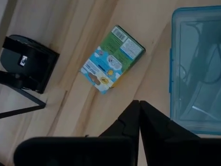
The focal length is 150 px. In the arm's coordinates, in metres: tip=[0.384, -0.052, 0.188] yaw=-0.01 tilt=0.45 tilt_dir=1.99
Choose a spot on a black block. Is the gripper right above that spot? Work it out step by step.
Black block: at (25, 62)
Going straight down, the gripper lands at: (152, 98)
Gap right in the picture: about -0.285 m
Gap up in the picture: about 0.081 m
Picture right, in the arm's axes = (cos(yaw), sin(yaw)) = (cos(-0.01), sin(-0.01)) = (1.000, -0.010)
Picture up, in the arm's axes = (-sin(yaw), cos(yaw)) = (0.010, 1.000)
Move = gap right * picture right + gap up * picture up = -0.285 * (1.000, -0.010) + 0.081 * (0.010, 1.000) = (-0.284, 0.084) m
Goal = tip + move = (0.384, -0.052) + (-0.284, 0.084) = (0.100, 0.032) m
Length of the move = sqrt((-0.284)^2 + 0.084^2) = 0.296 m
Lined up (within 0.02 m)? 0.296 >= 0.02, so no
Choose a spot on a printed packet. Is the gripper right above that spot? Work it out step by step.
Printed packet: at (112, 58)
Going straight down, the gripper lands at: (152, 98)
Gap right in the picture: about -0.073 m
Gap up in the picture: about 0.075 m
Picture right, in the arm's axes = (cos(yaw), sin(yaw)) = (cos(-0.01), sin(-0.01)) = (1.000, -0.010)
Picture up, in the arm's axes = (-sin(yaw), cos(yaw)) = (0.010, 1.000)
Move = gap right * picture right + gap up * picture up = -0.073 * (1.000, -0.010) + 0.075 * (0.010, 1.000) = (-0.072, 0.076) m
Goal = tip + move = (0.384, -0.052) + (-0.072, 0.076) = (0.312, 0.024) m
Length of the move = sqrt((-0.072)^2 + 0.076^2) = 0.105 m
Lined up (within 0.02 m)? 0.105 >= 0.02, so no
